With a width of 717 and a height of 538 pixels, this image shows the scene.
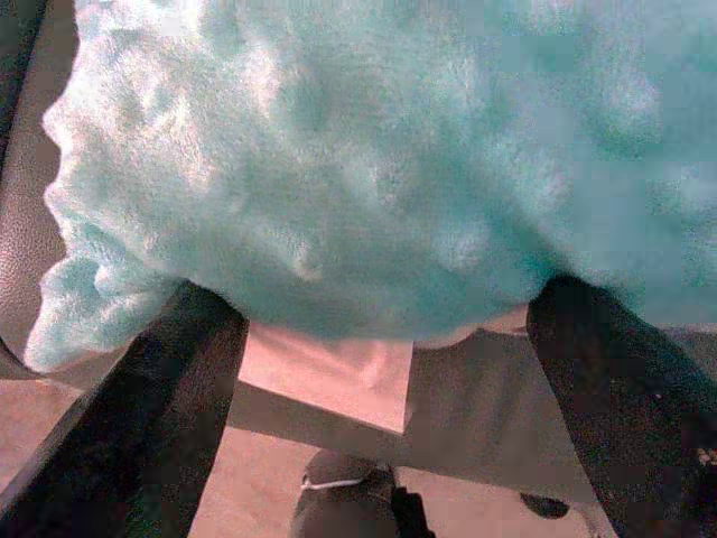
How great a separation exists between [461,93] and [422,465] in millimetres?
184

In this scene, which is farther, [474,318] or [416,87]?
[474,318]

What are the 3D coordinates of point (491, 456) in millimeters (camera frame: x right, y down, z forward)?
(54, 80, 193)

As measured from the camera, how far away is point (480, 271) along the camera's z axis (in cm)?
8.1

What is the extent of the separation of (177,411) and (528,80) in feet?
0.23

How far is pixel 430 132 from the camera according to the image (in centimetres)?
6.5

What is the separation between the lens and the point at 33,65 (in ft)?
0.62

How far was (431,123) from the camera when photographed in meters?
0.06

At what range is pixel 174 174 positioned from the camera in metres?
0.07

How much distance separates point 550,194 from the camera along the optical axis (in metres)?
0.07

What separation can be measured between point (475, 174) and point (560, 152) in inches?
0.52

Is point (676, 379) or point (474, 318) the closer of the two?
point (676, 379)

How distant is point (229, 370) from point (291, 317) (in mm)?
15

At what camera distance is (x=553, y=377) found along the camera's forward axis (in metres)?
0.09

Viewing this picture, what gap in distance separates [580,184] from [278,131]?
47 millimetres

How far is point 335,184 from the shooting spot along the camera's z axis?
6.8 centimetres

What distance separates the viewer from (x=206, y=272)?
0.08m

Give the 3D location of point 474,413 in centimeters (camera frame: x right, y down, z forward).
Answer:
(4.6, 6.0, 18.9)

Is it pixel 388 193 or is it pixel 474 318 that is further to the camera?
pixel 474 318

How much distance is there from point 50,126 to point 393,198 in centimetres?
6.2

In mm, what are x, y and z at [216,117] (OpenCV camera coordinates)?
(-21, -22, 66)
